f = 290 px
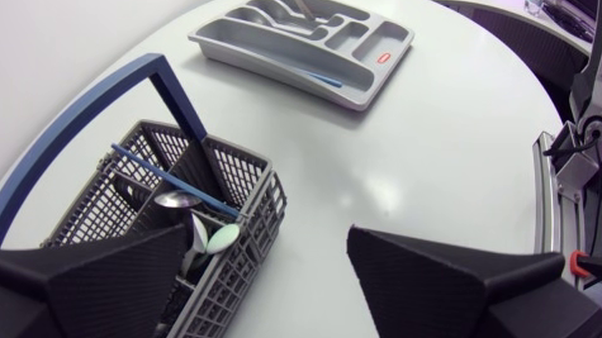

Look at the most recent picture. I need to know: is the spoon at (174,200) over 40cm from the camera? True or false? false
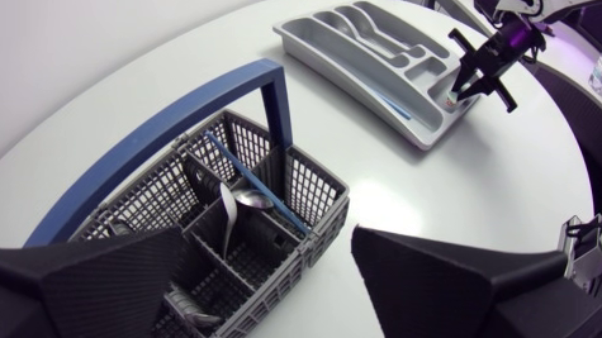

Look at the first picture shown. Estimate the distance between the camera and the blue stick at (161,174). about 20cm
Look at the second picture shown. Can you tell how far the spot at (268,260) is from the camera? about 29cm
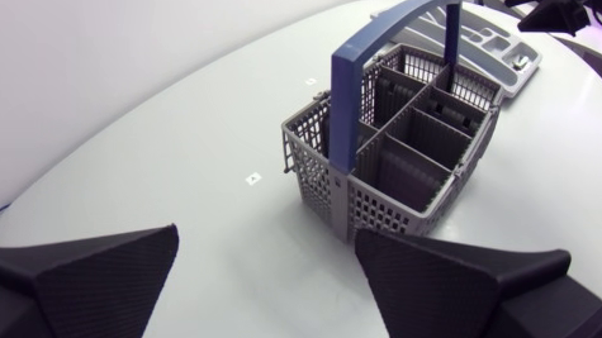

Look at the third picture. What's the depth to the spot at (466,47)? about 49cm
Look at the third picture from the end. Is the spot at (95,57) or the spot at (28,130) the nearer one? the spot at (28,130)
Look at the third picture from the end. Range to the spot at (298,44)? about 46cm
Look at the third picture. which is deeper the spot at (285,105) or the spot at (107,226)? the spot at (285,105)
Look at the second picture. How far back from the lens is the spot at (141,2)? about 47cm
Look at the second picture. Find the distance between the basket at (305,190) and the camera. about 28cm
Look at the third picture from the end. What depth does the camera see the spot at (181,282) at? about 17cm
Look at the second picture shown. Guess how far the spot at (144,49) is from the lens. about 55cm
